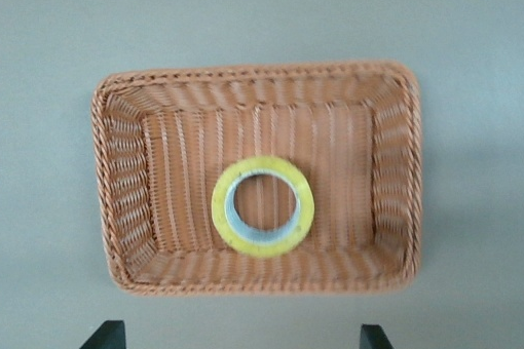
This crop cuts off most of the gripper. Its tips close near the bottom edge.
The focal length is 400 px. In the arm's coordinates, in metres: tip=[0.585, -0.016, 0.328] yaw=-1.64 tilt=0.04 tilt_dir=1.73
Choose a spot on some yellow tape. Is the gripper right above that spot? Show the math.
Yellow tape: at (255, 242)
Where the gripper would land: (271, 220)
Offset right in the picture ≈ -0.017 m
Offset up in the picture ≈ -0.016 m
Picture right, in the arm's axes = (cos(yaw), sin(yaw)) = (cos(-1.64), sin(-1.64)) = (-0.069, -0.998)
Picture up, in the arm's axes = (-sin(yaw), cos(yaw)) = (0.998, -0.069)
Move = offset right × picture right + offset up × picture up = -0.017 × (-0.069, -0.998) + (-0.016) × (0.998, -0.069) = (-0.015, 0.018) m
New position = tip + move = (0.585, -0.016) + (-0.015, 0.018) = (0.570, 0.002) m
Distance to move = √((-0.015)² + 0.018²) = 0.023 m
Lined up (within 0.02 m)? 0.023 ≥ 0.02, so no
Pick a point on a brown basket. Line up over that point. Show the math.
Brown basket: at (343, 119)
Where the gripper would land: (271, 220)
Offset right in the picture ≈ 0.087 m
Offset up in the picture ≈ 0.120 m
Picture right, in the arm's axes = (cos(yaw), sin(yaw)) = (cos(-1.64), sin(-1.64)) = (-0.069, -0.998)
Picture up, in the arm's axes = (-sin(yaw), cos(yaw)) = (0.998, -0.069)
Move = offset right × picture right + offset up × picture up = 0.087 × (-0.069, -0.998) + 0.120 × (0.998, -0.069) = (0.114, -0.095) m
New position = tip + move = (0.585, -0.016) + (0.114, -0.095) = (0.699, -0.111) m
Distance to move = √(0.114² + (-0.095)²) = 0.148 m
Lined up before the move (within 0.02 m)? 0.148 ≥ 0.02, so no
